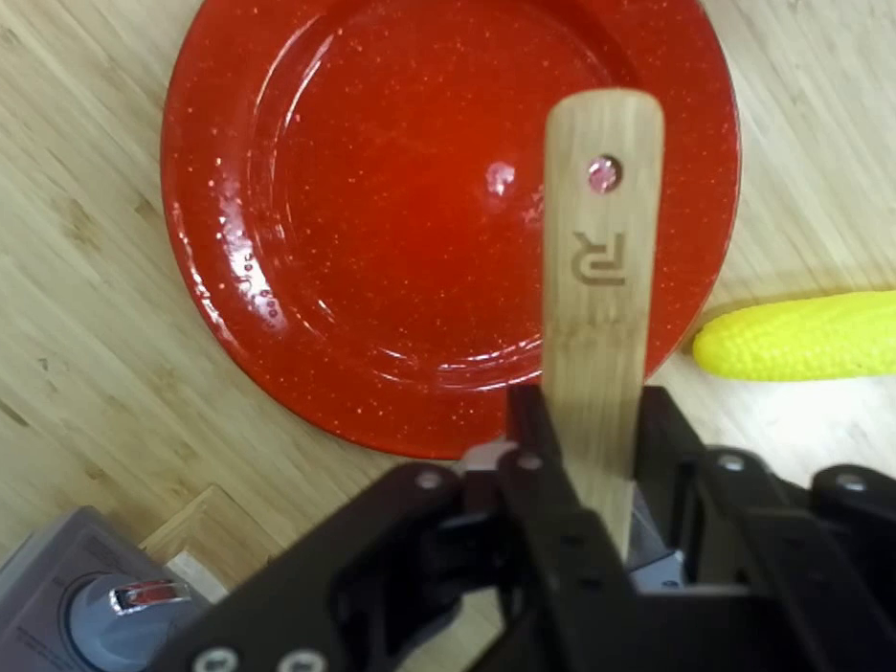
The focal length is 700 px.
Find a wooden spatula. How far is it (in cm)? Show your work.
Position in the image: (606, 123)
Edges: (542, 318), (648, 322)
Size in the image = √((648 - 542)² + (322 - 318)²) = 106 px
Physical size ≈ 2.3 cm
Distance = focal length × physical size / size in the image = 700 × 2.3 / 106 = 15.2 cm
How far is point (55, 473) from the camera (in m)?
0.348
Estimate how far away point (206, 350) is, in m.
0.343
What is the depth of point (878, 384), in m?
0.394
